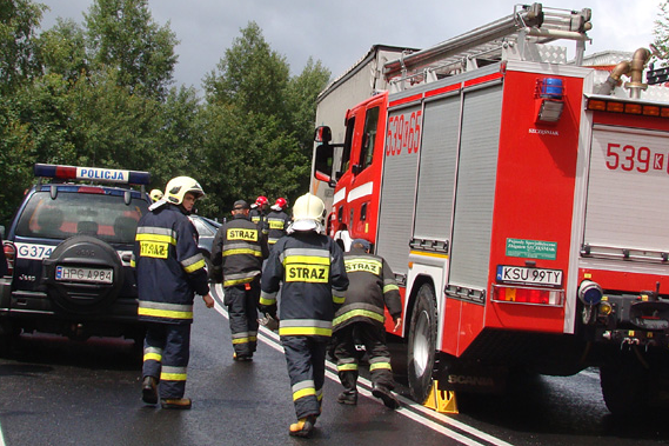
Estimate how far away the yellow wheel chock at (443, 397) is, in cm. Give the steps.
Endpoints: (427, 398), (458, 412)
Actual span ≈ 32.6 cm
Span in pixels = √((458 - 427)² + (412 - 398)²) = 34 px
Focal length ≈ 970 px
Depth = focal length × actual span / span in pixels = 970 × 32.6 / 34 = 930.1 cm
